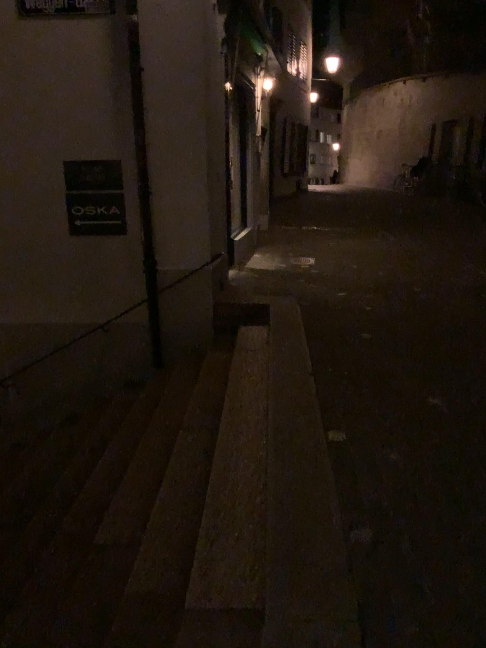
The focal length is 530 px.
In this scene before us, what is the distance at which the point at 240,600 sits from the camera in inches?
75.9

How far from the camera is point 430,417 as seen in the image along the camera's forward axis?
2969mm

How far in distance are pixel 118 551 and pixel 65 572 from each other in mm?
303

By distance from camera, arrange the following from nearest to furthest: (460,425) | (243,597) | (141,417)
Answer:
1. (243,597)
2. (460,425)
3. (141,417)

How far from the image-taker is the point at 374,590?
1.75 meters

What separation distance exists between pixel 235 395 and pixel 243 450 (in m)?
0.85

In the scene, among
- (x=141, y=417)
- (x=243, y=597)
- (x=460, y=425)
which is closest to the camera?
(x=243, y=597)

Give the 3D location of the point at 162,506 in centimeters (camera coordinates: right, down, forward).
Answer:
(-42, 99, 281)

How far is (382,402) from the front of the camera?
3.14 m

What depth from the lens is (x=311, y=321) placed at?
15.4 ft

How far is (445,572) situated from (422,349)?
94.8 inches

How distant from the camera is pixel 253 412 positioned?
3.36m

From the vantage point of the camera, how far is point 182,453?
322 cm

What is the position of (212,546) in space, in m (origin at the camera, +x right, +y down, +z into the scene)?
(-0.12, 0.95, 2.21)

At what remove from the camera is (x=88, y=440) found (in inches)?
181

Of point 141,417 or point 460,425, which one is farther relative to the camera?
point 141,417

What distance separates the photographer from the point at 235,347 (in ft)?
16.1

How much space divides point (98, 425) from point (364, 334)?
2479 mm

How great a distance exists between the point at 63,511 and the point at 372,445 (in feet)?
6.92

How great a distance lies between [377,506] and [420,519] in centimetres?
17

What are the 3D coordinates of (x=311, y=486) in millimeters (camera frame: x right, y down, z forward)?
(298, 726, 2295)
